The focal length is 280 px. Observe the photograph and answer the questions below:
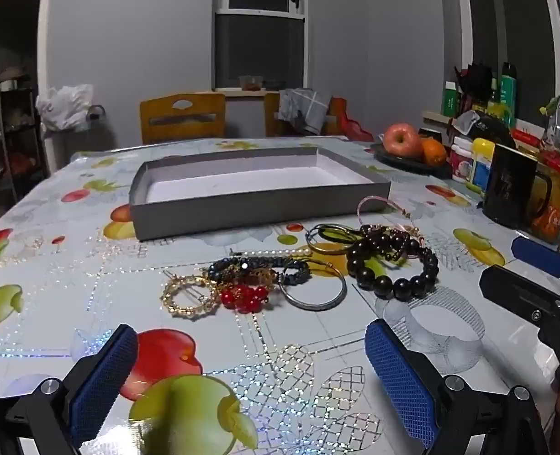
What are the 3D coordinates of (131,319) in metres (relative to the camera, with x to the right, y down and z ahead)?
(-0.095, 0.058, 0.156)

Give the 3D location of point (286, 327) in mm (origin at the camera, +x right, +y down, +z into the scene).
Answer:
(4, 60, 162)

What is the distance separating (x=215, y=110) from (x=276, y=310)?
1238mm

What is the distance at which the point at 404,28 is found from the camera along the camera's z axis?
103.9cm

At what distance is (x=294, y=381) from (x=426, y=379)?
75mm

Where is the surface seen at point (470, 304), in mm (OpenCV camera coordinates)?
(155, 57, 182)

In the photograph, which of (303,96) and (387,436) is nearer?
(387,436)

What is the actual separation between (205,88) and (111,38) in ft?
1.953

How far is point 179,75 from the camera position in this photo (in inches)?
47.52

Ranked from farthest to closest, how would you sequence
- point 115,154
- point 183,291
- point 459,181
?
point 115,154, point 459,181, point 183,291

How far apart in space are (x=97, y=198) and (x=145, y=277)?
231 mm

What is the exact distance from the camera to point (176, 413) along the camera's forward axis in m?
0.104

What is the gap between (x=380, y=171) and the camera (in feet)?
1.730

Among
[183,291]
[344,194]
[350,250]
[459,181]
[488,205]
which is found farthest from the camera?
[459,181]

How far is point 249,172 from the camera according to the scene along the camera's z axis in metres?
0.440

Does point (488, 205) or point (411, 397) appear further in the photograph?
point (488, 205)

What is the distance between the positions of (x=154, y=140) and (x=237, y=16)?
33.17 inches

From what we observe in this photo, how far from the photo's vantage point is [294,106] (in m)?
1.252

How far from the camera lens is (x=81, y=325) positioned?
0.142 meters

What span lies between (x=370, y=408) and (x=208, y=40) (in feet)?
5.034

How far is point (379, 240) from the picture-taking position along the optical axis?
0.804 feet

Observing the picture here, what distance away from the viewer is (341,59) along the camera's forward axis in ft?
4.594

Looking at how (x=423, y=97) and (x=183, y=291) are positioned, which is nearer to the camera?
(x=183, y=291)
